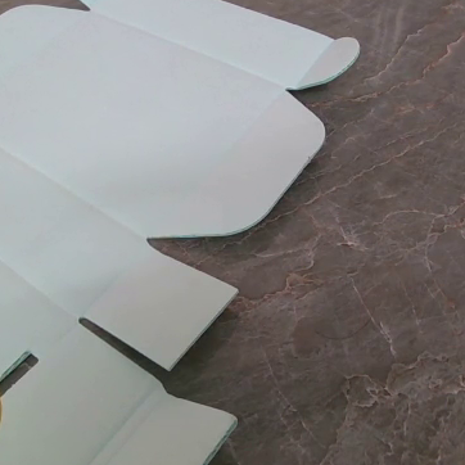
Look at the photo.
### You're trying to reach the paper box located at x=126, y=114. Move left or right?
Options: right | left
left

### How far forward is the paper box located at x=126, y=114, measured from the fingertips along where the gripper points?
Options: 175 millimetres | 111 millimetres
175 millimetres

